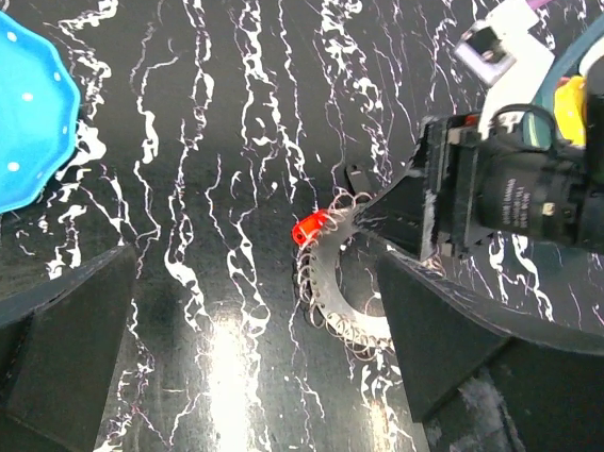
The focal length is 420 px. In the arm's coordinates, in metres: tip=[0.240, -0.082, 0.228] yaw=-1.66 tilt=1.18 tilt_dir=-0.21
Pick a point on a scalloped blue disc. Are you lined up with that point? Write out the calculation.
Scalloped blue disc: pixel (1, 98)
Spot straight below the gripper: (186, 296)
Error right in the picture: about -0.167 m
Error up in the picture: about 0.156 m
Picture right, in the arm's axes = (cos(yaw), sin(yaw)) = (cos(-1.66), sin(-1.66)) = (-0.089, -0.996)
Picture up, in the arm's axes = (-sin(yaw), cos(yaw)) = (0.996, -0.089)
Move = error right * picture right + error up * picture up = -0.167 * (-0.089, -0.996) + 0.156 * (0.996, -0.089) = (0.170, 0.152) m
Goal = tip + move = (0.240, -0.082) + (0.170, 0.152) = (0.410, 0.070) m
Distance to move = sqrt(0.170^2 + 0.152^2) = 0.228 m
Lined up (within 0.02 m)? 0.228 >= 0.02, so no
